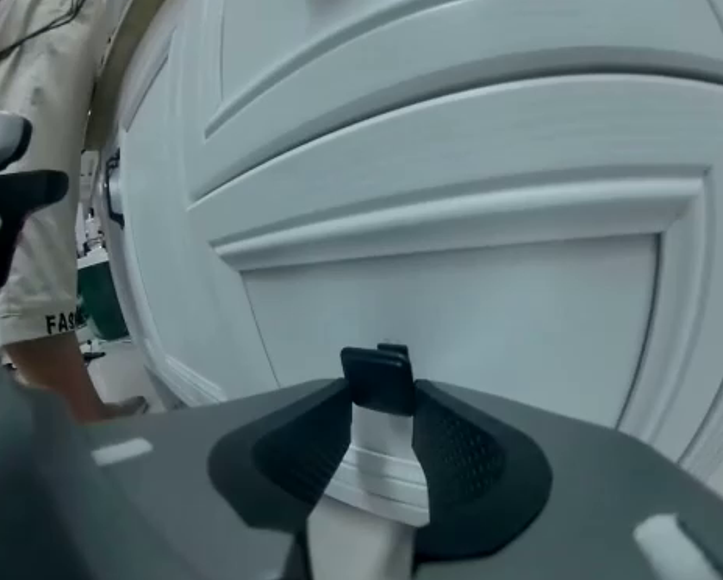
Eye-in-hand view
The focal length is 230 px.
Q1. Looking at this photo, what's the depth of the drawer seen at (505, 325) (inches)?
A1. 2.5 inches

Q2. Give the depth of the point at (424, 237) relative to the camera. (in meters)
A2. 0.065 meters

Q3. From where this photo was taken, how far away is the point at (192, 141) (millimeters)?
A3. 114 millimeters

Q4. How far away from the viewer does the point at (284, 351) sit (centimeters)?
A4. 12.4 centimeters

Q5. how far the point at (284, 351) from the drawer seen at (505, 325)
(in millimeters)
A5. 106 millimeters

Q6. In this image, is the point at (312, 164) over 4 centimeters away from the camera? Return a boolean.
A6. True

